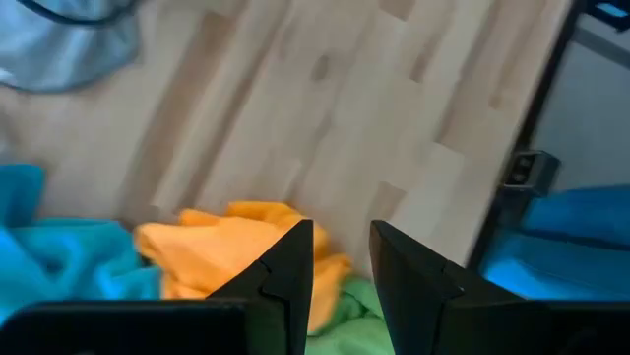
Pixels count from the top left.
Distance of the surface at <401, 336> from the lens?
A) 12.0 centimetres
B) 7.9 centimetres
B
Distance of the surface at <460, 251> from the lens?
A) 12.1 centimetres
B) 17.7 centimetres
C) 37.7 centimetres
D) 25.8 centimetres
C
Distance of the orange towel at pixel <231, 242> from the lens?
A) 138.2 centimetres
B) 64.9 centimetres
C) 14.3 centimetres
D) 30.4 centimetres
D
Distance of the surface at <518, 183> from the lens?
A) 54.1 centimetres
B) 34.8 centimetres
B
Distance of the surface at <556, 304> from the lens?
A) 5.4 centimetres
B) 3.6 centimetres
B
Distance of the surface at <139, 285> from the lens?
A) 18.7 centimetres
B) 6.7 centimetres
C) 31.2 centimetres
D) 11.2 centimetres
C
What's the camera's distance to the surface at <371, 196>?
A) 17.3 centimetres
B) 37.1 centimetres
B
